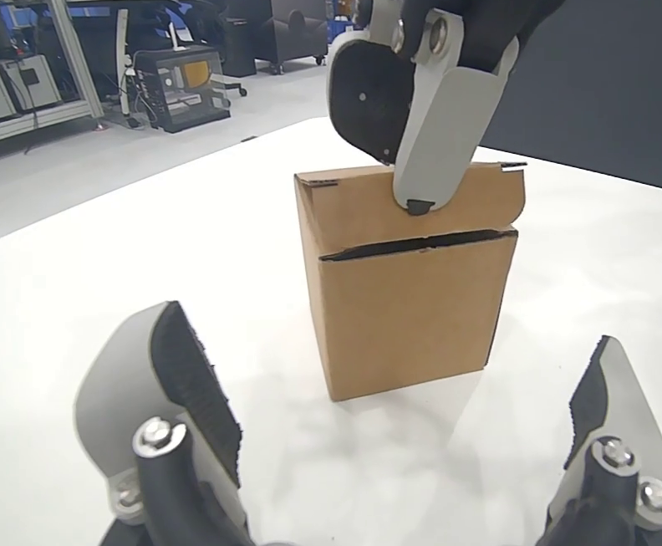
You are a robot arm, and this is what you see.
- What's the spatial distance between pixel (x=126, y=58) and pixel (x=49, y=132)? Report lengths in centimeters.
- 76.4 cm
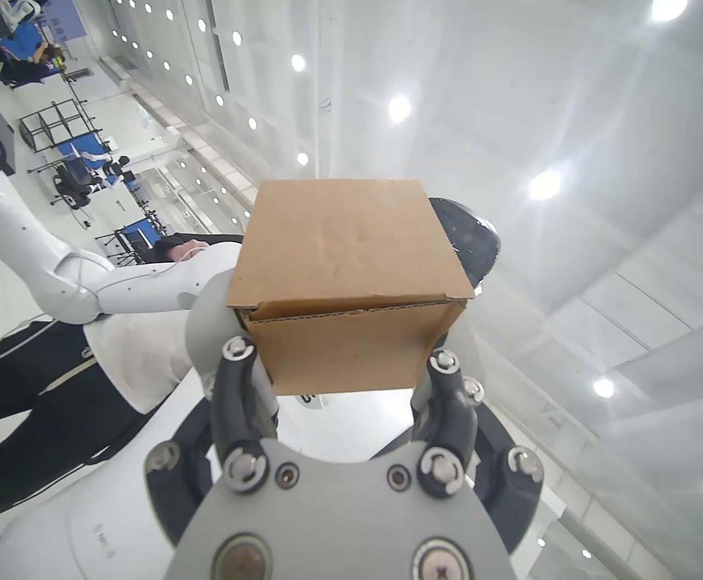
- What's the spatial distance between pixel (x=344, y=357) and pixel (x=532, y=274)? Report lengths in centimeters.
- 379.0 cm
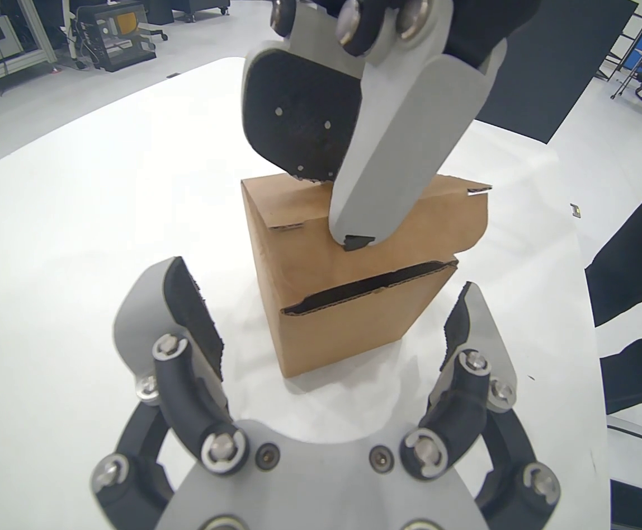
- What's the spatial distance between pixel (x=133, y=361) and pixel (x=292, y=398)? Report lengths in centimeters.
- 9.5 cm
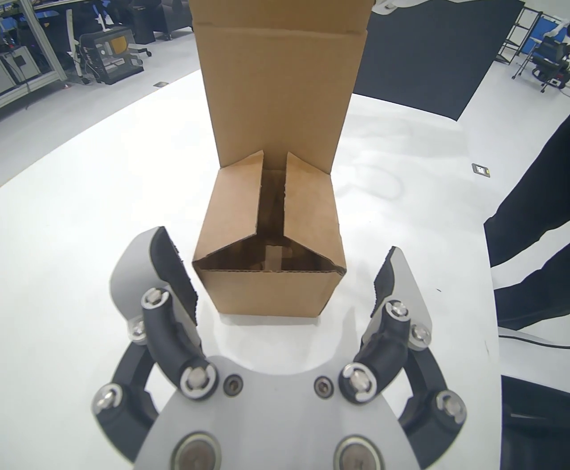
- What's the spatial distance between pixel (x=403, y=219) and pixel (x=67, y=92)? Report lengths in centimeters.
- 340.6 cm
